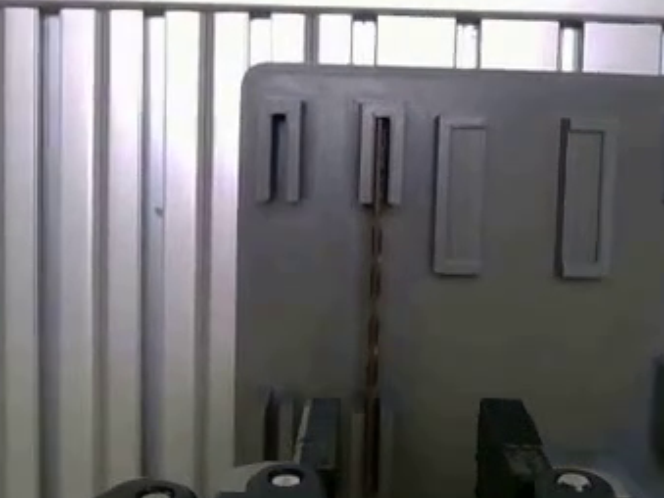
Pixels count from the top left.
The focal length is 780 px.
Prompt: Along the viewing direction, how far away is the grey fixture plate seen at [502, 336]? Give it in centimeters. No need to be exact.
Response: 29 centimeters

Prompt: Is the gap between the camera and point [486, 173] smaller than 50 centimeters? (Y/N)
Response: Y

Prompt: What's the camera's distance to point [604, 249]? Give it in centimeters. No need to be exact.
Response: 28 centimeters

